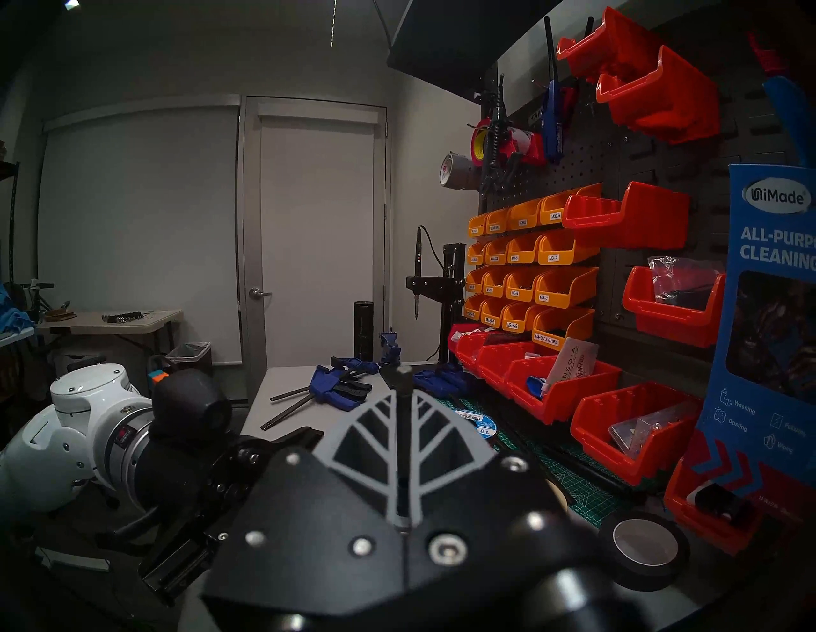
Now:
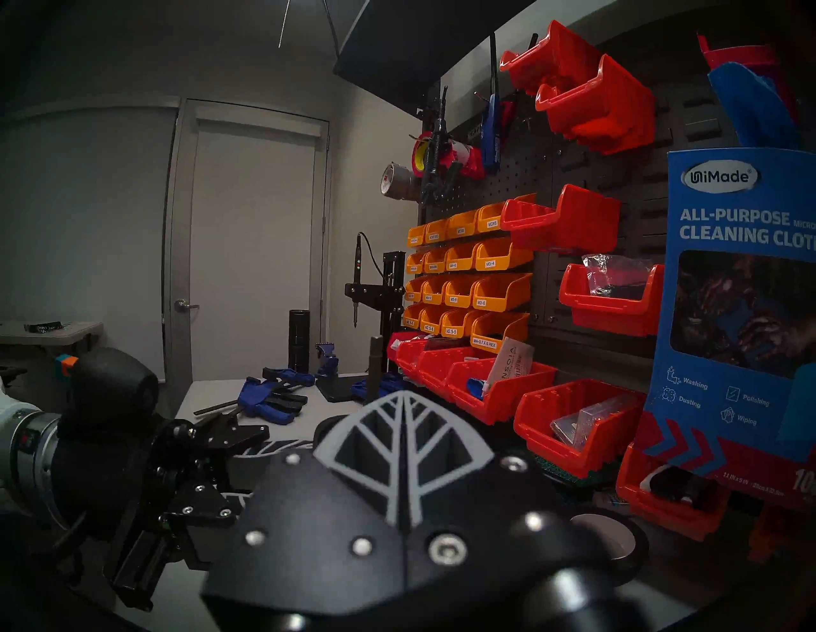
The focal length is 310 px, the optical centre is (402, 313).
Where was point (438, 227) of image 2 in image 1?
[499, 217]
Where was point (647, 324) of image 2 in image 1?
[709, 336]
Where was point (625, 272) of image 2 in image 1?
[693, 275]
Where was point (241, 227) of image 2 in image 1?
[307, 218]
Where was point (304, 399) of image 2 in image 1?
[368, 387]
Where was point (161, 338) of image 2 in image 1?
[238, 323]
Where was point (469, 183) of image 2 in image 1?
[531, 170]
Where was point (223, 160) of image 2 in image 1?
[287, 154]
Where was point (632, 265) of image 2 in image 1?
[700, 268]
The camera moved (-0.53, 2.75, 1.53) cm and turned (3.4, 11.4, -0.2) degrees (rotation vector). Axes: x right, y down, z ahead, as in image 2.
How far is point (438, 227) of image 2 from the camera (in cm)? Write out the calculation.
Match in image 1: (499, 217)
Lens distortion: small
With the camera's turn undone = (499, 217) rotated by (-3.4, -11.4, 0.2) degrees = (434, 240)
Disparity in y = 240 - 227 = 13 px
Pixels from centre = 240 - 313 = -73 px
Depth = (focal length · move down - pixels from centre · move ahead) / disparity = (310 · 2.75 - (-73) · 1.53) / 13 = (852.5 - (-111.69)) / 13 = 964.19 / 13 = 74.2 cm
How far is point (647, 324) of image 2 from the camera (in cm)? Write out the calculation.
Match in image 1: (709, 336)
Lens distortion: too large to triangulate
Estimated depth ≈ 28.1 cm
